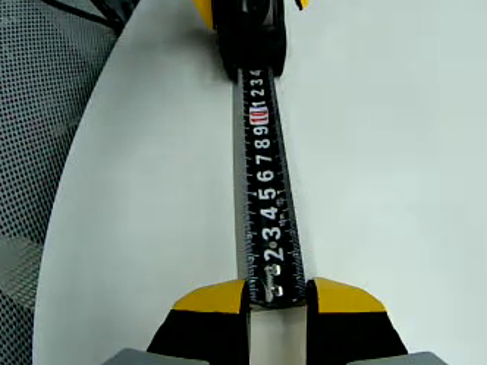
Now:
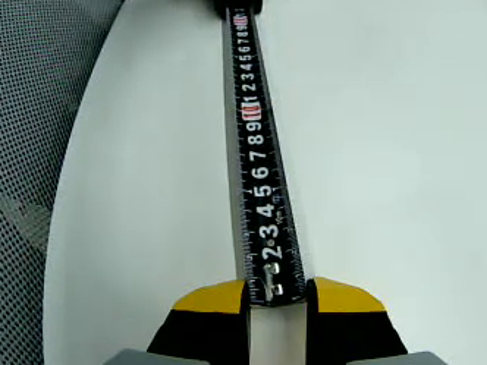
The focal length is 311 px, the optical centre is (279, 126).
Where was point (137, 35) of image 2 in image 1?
[130, 90]
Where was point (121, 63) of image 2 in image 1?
[109, 129]
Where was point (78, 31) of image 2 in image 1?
[66, 71]
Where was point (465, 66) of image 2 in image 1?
out of view
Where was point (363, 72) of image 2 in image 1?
[405, 170]
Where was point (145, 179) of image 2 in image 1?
[137, 303]
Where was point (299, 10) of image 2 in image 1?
[329, 71]
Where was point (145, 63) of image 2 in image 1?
[137, 134]
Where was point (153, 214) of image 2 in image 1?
hidden
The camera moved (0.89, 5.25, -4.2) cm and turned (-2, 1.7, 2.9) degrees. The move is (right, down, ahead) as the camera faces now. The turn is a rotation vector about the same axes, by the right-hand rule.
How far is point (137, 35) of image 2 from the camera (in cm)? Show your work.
Same point in image 1: (130, 90)
Lens distortion: too large to triangulate
Estimated depth ≈ 24.8 cm
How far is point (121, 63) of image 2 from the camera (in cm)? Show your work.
Same point in image 1: (109, 129)
Lens distortion: too large to triangulate
Estimated depth ≈ 22.6 cm
